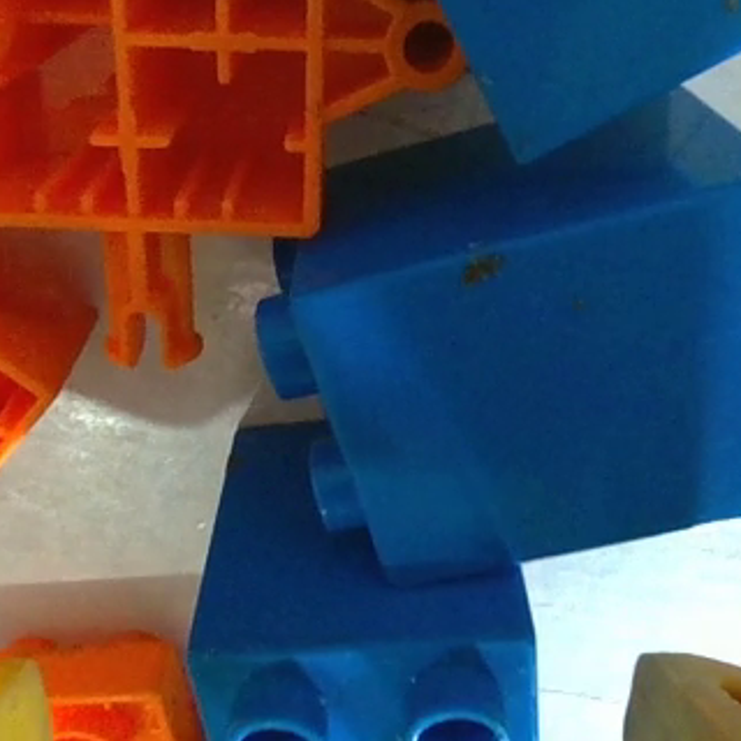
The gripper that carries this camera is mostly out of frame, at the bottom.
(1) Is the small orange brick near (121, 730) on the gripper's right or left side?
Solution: Left
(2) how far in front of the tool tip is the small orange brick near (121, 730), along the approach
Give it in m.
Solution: Around 0.025 m
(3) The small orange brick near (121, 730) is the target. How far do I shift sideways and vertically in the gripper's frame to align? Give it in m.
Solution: 0.030 m to the left, then 0.032 m down
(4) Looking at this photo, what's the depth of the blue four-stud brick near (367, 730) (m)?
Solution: Around 0.085 m
